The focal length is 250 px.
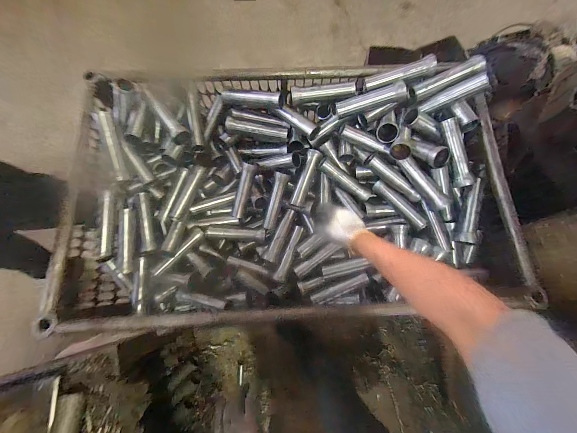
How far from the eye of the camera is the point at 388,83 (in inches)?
27.40

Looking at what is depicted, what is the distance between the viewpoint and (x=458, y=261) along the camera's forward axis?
0.740 meters

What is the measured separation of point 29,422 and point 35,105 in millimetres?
1483

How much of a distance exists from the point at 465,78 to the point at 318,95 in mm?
373

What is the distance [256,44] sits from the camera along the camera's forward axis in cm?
148.1

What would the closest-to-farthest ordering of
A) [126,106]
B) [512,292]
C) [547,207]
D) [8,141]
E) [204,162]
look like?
[512,292], [126,106], [204,162], [547,207], [8,141]

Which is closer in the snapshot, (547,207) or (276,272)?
(276,272)

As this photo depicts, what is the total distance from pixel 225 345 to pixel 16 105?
1599mm

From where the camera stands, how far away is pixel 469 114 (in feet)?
2.206

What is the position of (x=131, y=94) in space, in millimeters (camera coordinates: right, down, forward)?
(-447, -348, 706)

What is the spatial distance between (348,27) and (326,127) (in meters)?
1.184

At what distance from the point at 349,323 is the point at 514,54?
1.539m

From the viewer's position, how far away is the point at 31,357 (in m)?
1.125

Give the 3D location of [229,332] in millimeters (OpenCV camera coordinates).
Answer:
(-268, 528, 1132)

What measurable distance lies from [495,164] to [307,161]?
0.502 m

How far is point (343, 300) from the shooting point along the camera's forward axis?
2.553 ft

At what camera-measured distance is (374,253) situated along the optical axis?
1.464ft

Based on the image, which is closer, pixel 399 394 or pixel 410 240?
pixel 410 240

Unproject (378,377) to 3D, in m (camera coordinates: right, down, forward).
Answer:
(0.393, 0.702, 1.082)

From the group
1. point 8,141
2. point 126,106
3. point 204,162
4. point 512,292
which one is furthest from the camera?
point 8,141

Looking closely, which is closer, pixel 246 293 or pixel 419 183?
pixel 419 183

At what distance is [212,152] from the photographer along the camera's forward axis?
33.64 inches

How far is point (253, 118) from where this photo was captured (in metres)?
0.779
